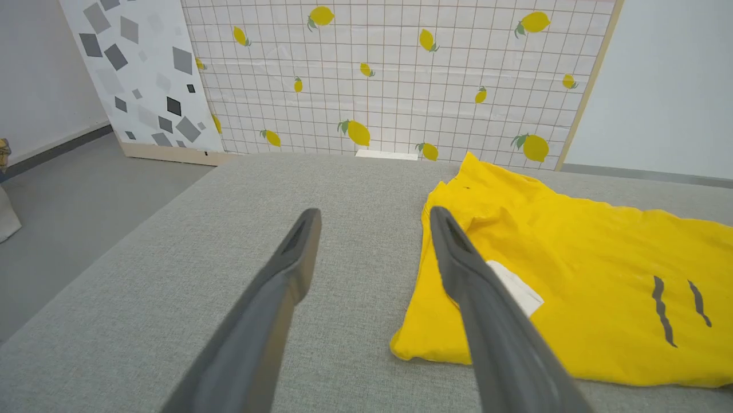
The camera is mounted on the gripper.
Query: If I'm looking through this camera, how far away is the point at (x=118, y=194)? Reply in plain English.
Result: Roughly 107.5 cm.
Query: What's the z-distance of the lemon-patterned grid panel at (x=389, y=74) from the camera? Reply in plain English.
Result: 86.3 cm or so.
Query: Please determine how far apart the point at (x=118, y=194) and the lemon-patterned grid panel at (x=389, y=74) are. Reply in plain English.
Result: The distance is about 114.0 cm.
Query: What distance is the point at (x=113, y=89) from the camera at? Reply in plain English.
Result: The depth is 107.7 cm.
